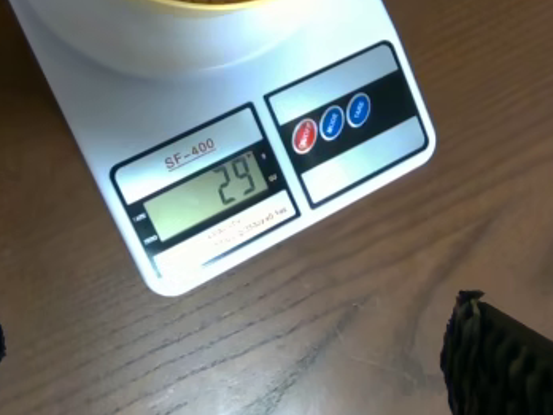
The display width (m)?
0.018 m.
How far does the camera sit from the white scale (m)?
0.226 m.
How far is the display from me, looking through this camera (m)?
0.225 m.
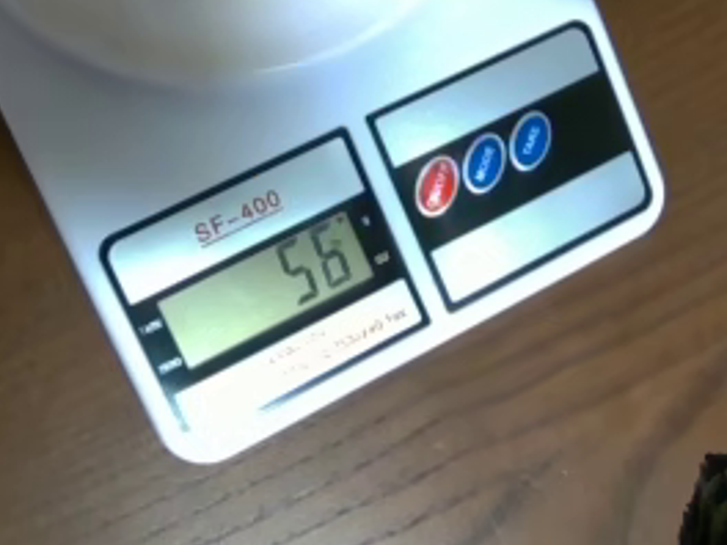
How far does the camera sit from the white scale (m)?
0.226 m.
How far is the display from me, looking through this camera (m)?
0.226 m.
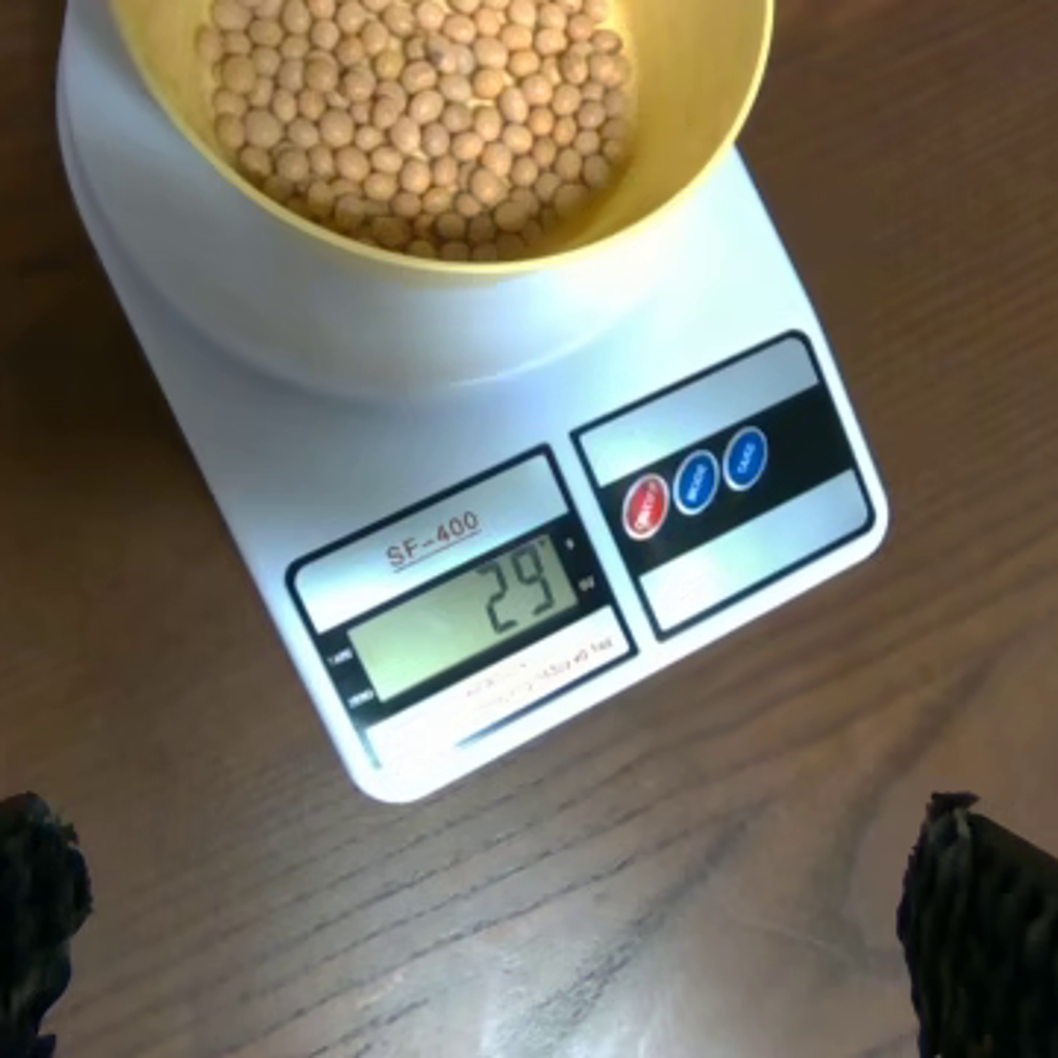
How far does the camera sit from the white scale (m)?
0.225 m.
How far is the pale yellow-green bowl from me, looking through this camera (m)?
0.202 m.
